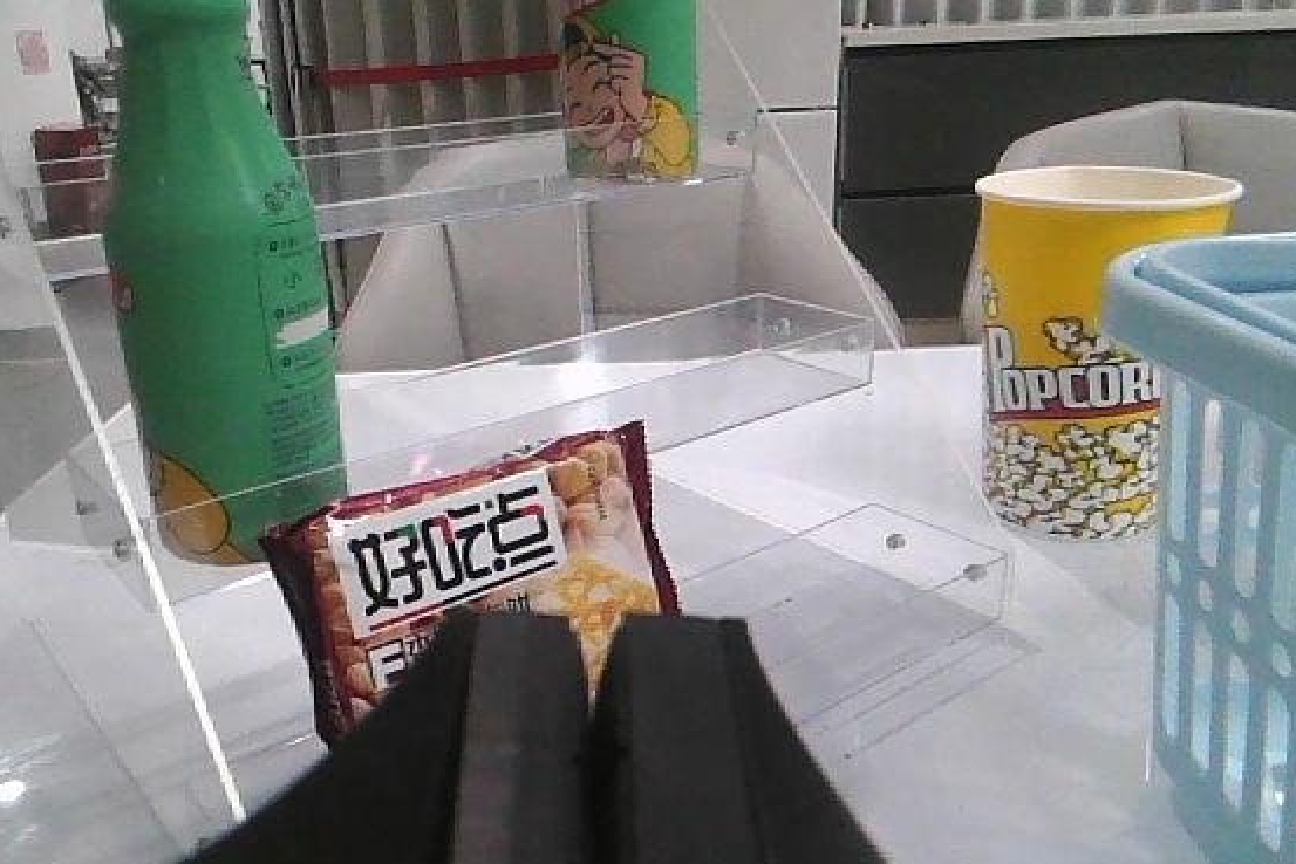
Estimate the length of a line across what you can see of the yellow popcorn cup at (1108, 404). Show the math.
Real size: about 19.3 cm
Opposite edges: (1108, 167), (1108, 537)
Size in the image = 537 - 167 = 370 px
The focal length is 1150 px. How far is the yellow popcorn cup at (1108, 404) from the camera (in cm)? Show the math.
Depth = focal length * real size / size in the image = 1150 * 19.3 / 370 = 60.0 cm
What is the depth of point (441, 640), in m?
0.106
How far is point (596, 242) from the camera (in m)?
1.070
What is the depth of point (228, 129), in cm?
34.7
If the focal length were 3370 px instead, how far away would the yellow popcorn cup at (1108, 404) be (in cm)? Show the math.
Depth = focal length * real size / size in the image = 3370 * 19.3 / 370 = 175.8 cm
